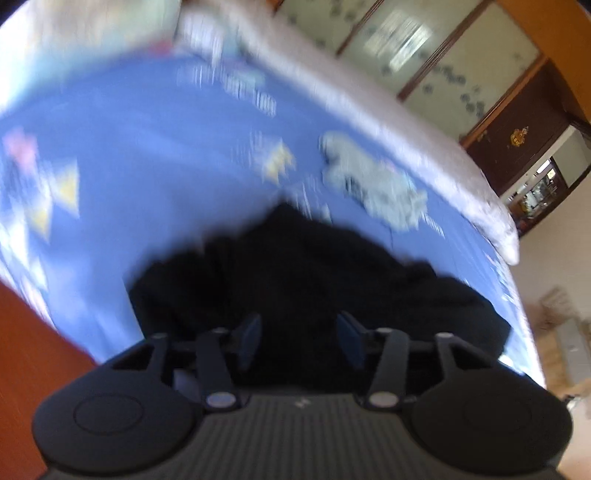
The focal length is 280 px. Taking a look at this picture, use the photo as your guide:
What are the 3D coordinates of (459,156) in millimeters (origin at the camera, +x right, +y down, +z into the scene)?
(794, -500, 1179)

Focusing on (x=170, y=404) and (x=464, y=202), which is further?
(x=464, y=202)

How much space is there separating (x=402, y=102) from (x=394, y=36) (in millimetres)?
537

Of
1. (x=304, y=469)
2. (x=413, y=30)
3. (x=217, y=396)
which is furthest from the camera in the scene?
(x=413, y=30)

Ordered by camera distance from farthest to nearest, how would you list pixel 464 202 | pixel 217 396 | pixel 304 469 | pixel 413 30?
1. pixel 413 30
2. pixel 464 202
3. pixel 217 396
4. pixel 304 469

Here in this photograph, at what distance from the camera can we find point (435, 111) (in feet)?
5.815

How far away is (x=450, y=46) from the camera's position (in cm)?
138.2

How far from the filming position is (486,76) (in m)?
1.444

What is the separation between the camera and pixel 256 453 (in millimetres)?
44

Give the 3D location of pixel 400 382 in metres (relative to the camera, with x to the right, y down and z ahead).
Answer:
(0.027, 0.034, 0.066)

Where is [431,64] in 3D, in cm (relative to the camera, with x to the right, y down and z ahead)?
(95.5, -139.9, 153.4)

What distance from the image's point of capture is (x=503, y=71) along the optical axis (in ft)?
4.452

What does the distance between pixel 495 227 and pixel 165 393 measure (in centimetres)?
124.1

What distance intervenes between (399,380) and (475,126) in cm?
247.7

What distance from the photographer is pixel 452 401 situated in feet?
0.181

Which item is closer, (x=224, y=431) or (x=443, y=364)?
(x=224, y=431)

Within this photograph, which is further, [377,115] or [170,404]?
[377,115]

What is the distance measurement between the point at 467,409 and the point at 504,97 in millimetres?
2555

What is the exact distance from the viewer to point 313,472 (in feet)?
0.129

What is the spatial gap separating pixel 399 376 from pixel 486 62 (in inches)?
94.21

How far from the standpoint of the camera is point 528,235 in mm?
1761

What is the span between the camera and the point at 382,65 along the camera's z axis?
5.392 ft

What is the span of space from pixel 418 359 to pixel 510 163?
108.28 inches
